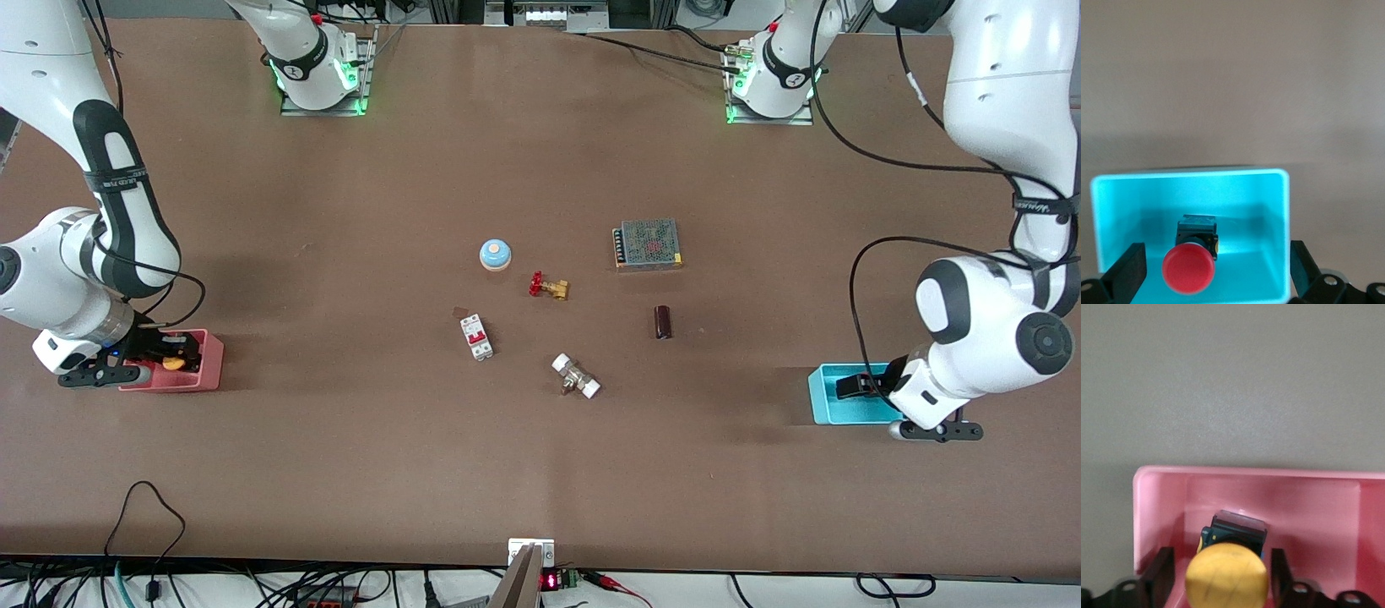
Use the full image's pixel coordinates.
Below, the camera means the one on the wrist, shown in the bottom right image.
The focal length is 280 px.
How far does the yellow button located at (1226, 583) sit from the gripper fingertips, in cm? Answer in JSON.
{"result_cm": 3.5}
